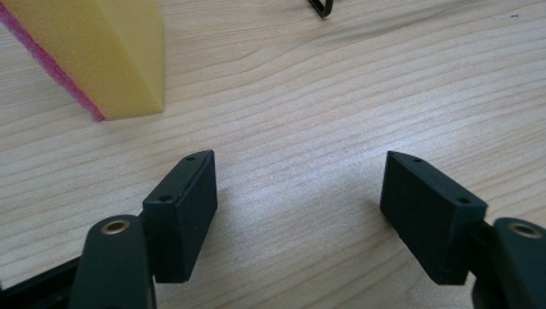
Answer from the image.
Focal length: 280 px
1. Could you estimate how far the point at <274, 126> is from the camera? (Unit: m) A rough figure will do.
Estimated at 0.13 m.
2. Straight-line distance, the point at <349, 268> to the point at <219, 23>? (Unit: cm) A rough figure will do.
My estimate is 14 cm.
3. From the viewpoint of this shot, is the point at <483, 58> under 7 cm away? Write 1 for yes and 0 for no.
0
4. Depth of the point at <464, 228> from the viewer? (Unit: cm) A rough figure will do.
Around 6 cm.
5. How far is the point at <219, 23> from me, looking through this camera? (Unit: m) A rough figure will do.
Approximately 0.16 m.
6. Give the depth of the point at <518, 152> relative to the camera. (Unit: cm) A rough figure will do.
Estimated at 12 cm.
